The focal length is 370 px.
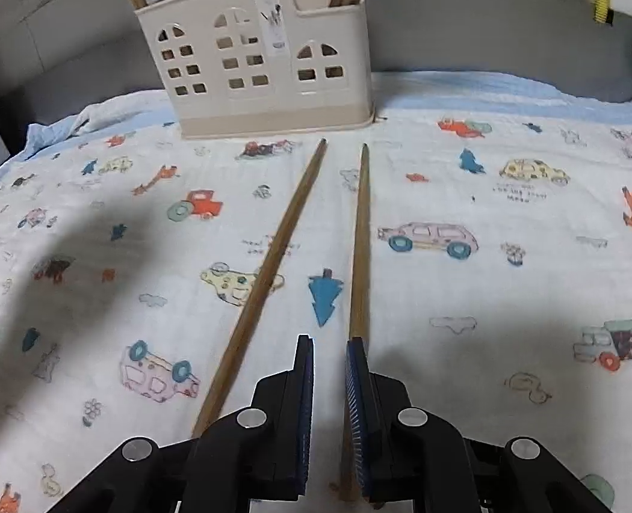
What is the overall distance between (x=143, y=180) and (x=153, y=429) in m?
0.228

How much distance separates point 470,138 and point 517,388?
0.207 metres

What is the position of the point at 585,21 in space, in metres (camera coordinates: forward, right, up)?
(0.259, 0.291, 0.255)

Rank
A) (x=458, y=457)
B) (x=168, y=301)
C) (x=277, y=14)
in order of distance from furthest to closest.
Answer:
(x=277, y=14) > (x=168, y=301) > (x=458, y=457)

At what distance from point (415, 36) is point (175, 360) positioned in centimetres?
36.9

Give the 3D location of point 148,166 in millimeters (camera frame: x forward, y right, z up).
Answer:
(319, -159, 85)

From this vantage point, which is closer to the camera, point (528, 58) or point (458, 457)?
point (458, 457)

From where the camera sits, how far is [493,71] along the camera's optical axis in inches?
13.24

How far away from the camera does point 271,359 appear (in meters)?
0.165

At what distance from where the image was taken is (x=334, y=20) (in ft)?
0.768

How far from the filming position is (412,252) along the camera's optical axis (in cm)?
19.7

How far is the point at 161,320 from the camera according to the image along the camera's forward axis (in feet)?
0.626

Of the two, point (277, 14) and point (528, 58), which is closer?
point (277, 14)

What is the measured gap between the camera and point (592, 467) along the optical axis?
10.0 centimetres

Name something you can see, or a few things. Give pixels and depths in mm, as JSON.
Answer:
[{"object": "cream plastic utensil holder", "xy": [259, 57], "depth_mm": 266}, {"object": "cartoon-print cloth", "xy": [506, 231], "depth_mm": 196}]

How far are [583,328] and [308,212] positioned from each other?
17.3cm

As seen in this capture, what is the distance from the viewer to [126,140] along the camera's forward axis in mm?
379

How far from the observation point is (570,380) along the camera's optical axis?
129 millimetres
